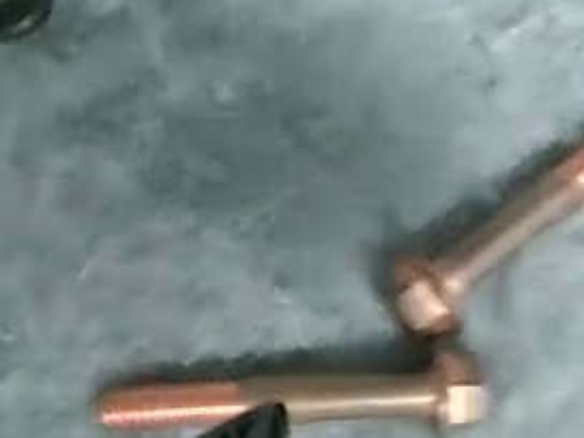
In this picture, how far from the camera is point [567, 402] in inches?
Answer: Approx. 7 inches
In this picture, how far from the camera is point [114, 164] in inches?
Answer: Approx. 8 inches
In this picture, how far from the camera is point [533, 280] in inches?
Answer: Approx. 8 inches
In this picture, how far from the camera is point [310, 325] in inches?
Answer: Approx. 8 inches
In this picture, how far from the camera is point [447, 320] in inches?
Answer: Approx. 7 inches
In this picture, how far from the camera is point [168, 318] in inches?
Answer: Approx. 8 inches
